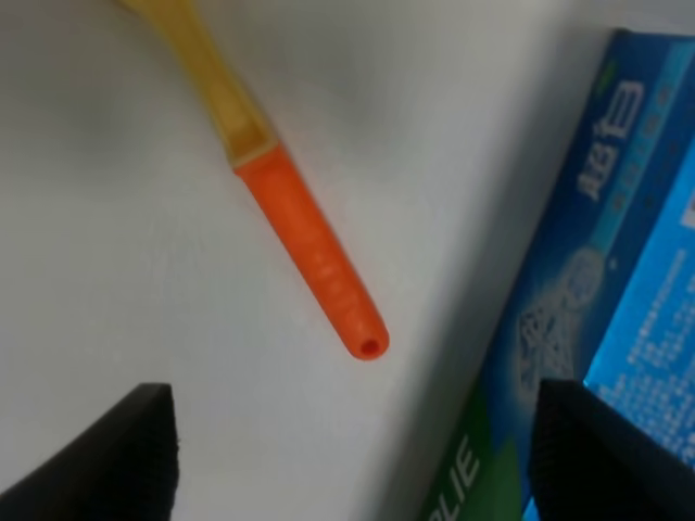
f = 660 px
Robot, is the handle at <316, 262> under 19 cm from your finger tips? Answer yes or no.
yes
